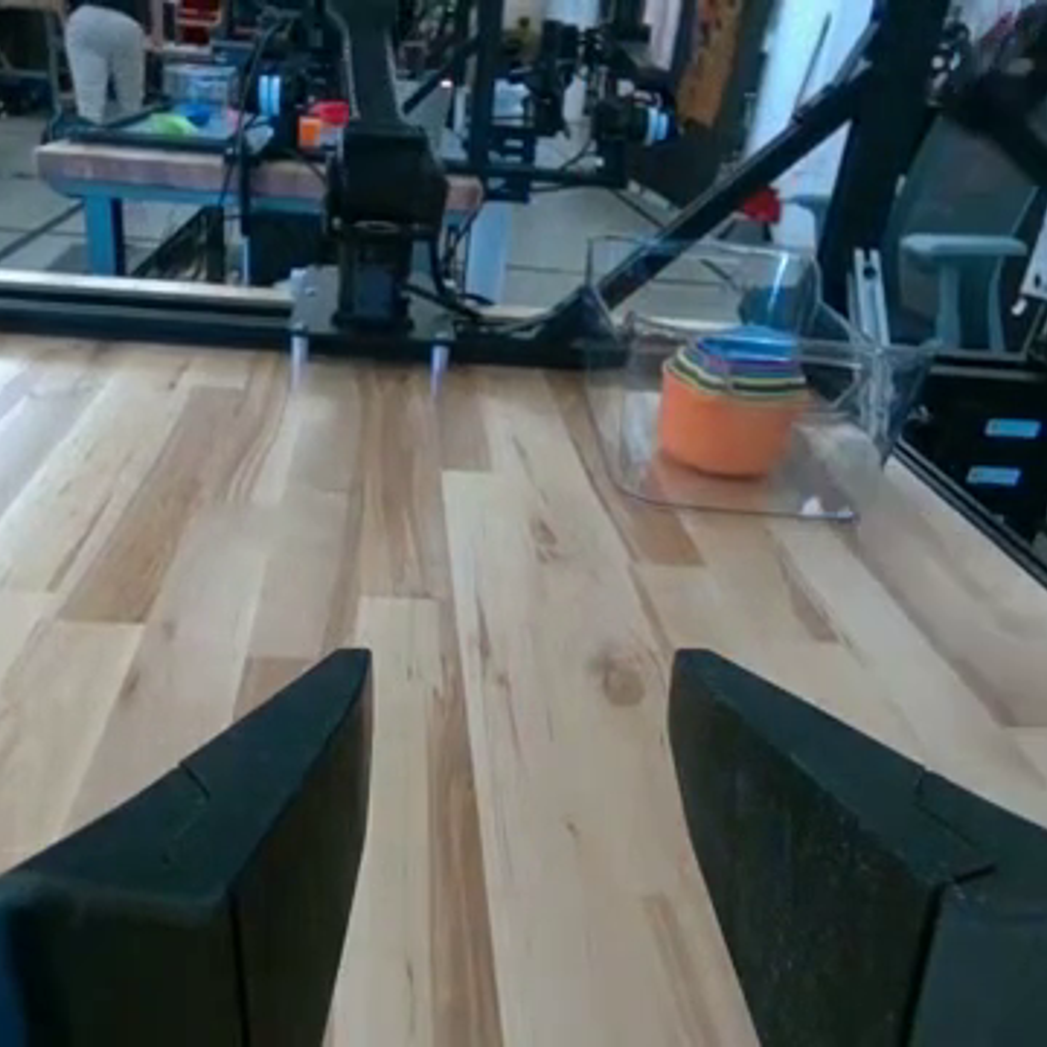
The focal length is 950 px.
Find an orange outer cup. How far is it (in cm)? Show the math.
Location: (722, 434)
Edges: (659, 417), (788, 439)
Size in the image = sqrt((788 - 659)^2 + (439 - 417)^2) = 131 px
Real size ≈ 7.2 cm
Distance from the camera = focal length * real size / size in the image = 950 * 7.2 / 131 = 52.2 cm
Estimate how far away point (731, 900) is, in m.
0.09
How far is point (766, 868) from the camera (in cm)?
8.3
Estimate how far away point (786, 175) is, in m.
0.72
